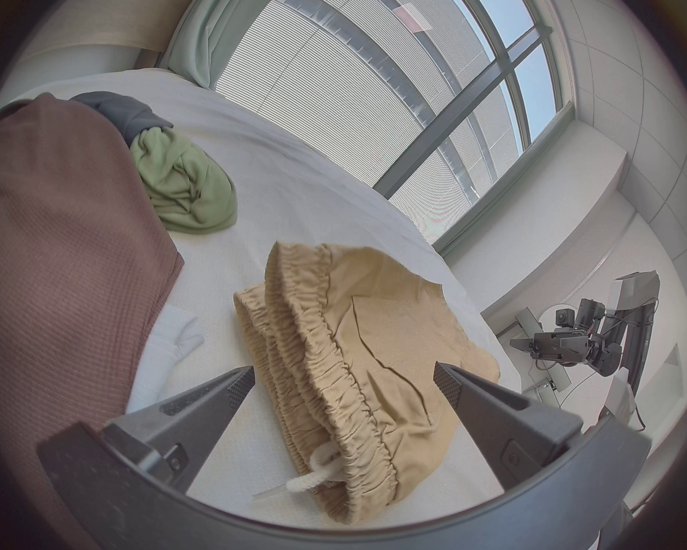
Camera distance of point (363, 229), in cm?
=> 42.7 centimeters
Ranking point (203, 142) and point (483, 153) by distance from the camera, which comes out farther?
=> point (483, 153)
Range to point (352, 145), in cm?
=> 112.8 centimeters
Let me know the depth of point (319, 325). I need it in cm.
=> 9.9 centimeters
